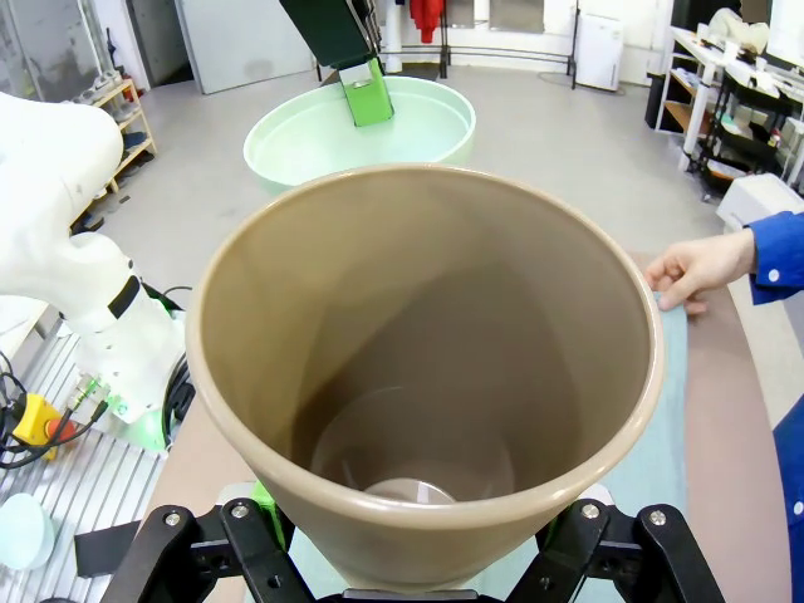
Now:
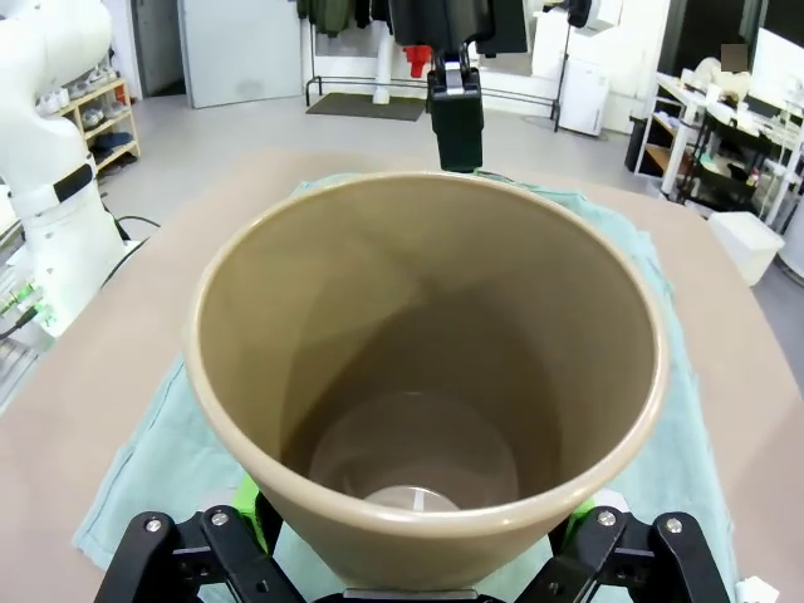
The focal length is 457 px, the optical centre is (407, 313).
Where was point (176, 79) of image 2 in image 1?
[182, 64]
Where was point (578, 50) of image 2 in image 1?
[589, 5]
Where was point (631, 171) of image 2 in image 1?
[651, 128]
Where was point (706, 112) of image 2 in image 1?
[725, 72]
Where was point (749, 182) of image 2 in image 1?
[771, 143]
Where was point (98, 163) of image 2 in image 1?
[116, 167]
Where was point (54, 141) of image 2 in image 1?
[98, 268]
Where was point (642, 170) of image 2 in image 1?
[663, 126]
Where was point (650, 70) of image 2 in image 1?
[664, 20]
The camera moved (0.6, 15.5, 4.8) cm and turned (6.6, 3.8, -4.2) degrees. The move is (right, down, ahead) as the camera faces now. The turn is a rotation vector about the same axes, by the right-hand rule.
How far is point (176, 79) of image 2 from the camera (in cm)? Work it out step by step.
Same point in image 1: (182, 64)
Lens distortion: too large to triangulate
Estimated depth ≈ 416.8 cm
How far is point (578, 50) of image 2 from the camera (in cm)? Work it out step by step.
Same point in image 1: (589, 5)
Lens distortion: too large to triangulate
Estimated depth ≈ 299.7 cm
